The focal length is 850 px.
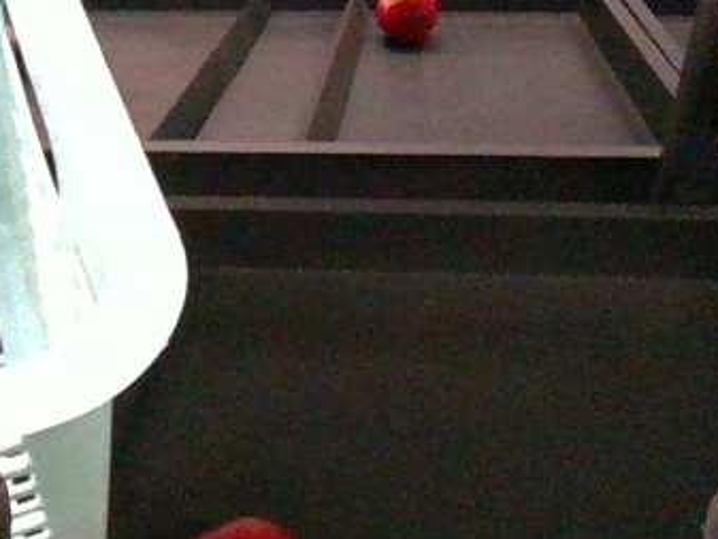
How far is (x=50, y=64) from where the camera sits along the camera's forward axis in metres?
0.231

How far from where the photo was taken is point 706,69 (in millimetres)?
780

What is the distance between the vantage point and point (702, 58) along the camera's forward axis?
77.8 cm

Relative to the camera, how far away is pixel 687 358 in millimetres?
743

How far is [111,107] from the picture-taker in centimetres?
22.1

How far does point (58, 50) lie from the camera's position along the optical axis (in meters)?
0.235

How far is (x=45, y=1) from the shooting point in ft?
0.816

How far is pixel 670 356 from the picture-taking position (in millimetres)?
742
